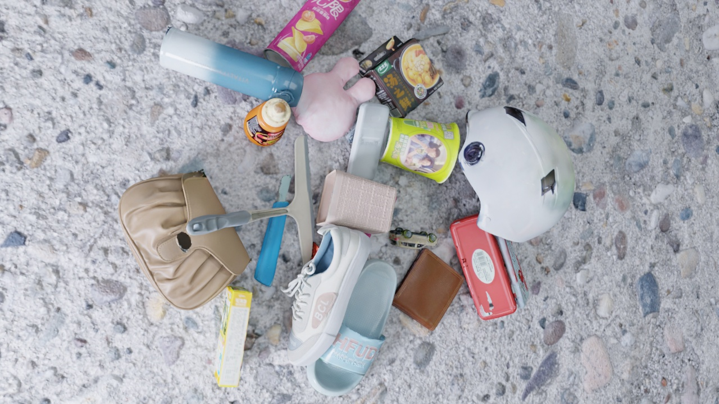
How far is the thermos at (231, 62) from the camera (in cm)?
81.0
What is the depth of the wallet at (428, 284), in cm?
94.6
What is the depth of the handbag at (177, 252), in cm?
76.9
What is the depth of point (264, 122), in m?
0.769
